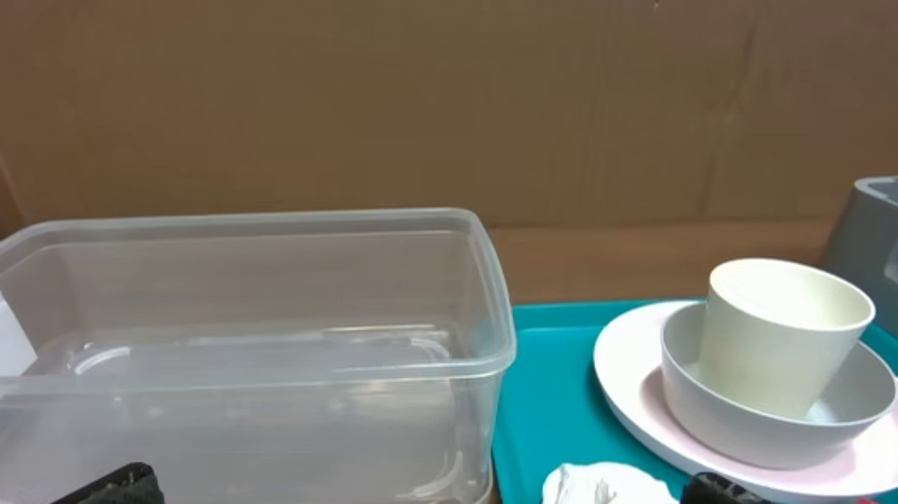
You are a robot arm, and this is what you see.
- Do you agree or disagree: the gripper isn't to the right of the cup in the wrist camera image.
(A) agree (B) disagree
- A
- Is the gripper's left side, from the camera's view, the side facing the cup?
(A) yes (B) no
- B
